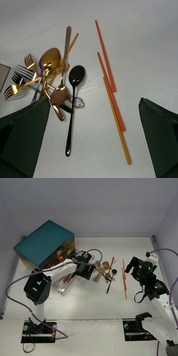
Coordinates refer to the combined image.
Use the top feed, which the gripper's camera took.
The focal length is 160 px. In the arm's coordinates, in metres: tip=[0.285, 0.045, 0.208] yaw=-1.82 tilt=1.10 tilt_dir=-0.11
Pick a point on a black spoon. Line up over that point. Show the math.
Black spoon: at (72, 109)
Where the gripper would land: (120, 109)
Offset right in the image ≈ -0.110 m
Offset up in the image ≈ 0.003 m
Image right, in the arm's axes = (cos(yaw), sin(yaw)) = (cos(-1.82), sin(-1.82)) = (-0.247, -0.969)
Image up, in the arm's axes = (-sin(yaw), cos(yaw)) = (0.969, -0.247)
Move = offset right × image right + offset up × image up = -0.110 × (-0.247, -0.969) + 0.003 × (0.969, -0.247) = (0.030, 0.106) m
Goal = tip + move = (0.285, 0.045) + (0.030, 0.106) = (0.315, 0.151) m
Length of the move = √(0.030² + 0.106²) = 0.110 m
Lined up before the move (within 0.02 m)? 0.110 ≥ 0.02, so no
